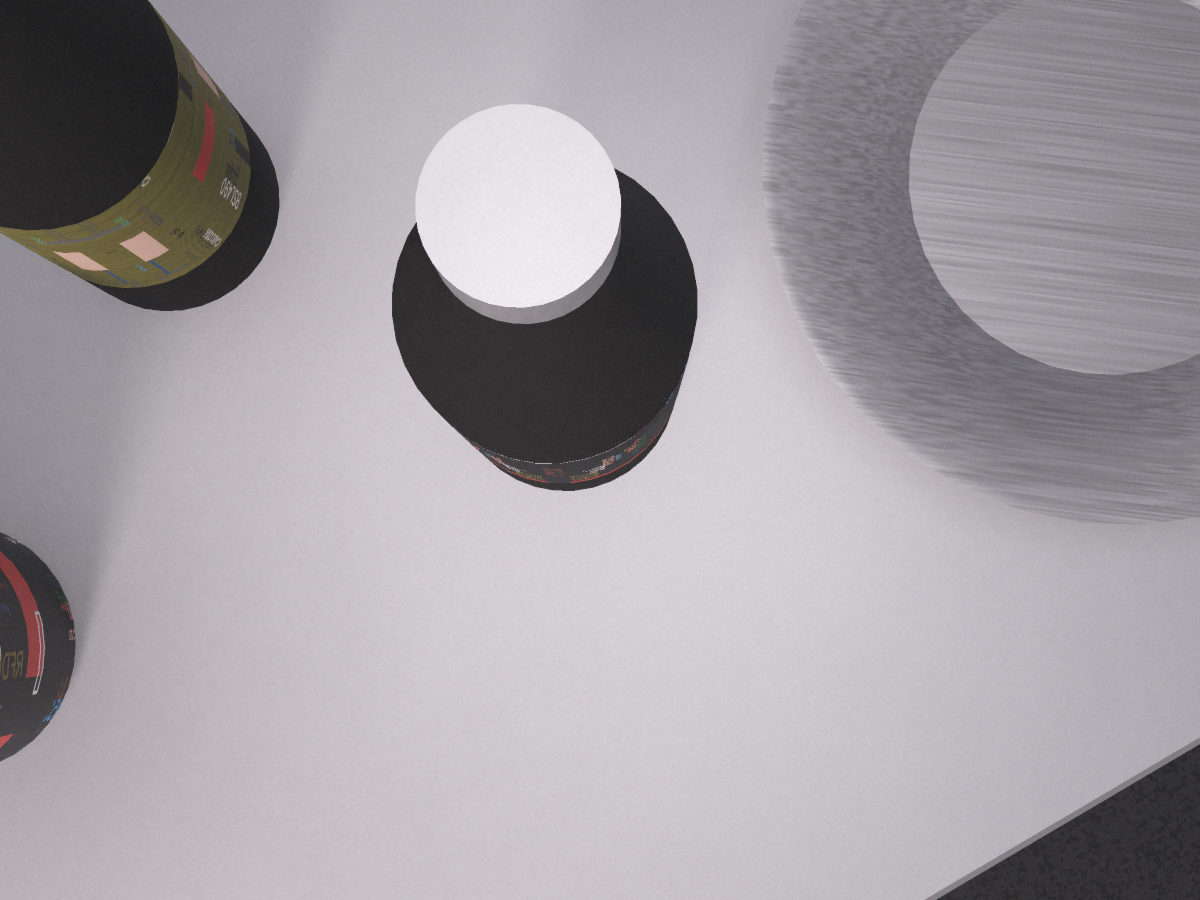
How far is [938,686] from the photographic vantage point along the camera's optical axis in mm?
492

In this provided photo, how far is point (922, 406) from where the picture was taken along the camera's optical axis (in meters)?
0.48

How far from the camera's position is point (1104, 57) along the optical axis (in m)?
0.50

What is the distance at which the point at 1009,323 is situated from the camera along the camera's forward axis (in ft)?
1.62

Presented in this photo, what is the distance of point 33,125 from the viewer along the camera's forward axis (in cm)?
34.5

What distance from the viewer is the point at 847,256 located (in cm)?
48.9

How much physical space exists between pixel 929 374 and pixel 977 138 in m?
0.07

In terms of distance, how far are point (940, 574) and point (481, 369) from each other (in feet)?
0.67

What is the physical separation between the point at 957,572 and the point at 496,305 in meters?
0.26

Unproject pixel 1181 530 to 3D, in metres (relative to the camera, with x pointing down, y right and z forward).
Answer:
(0.022, 0.156, 0.495)

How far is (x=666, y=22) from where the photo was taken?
50.6 centimetres

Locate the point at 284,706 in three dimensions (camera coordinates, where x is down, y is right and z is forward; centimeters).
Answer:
(6.9, -8.4, 49.4)

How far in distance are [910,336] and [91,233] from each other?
0.697 feet

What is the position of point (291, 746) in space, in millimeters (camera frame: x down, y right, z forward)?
(79, -82, 493)

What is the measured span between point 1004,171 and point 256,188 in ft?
0.65

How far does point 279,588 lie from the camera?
496 mm

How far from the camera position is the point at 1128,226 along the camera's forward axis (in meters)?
0.50

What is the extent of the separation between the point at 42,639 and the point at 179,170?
0.13 metres
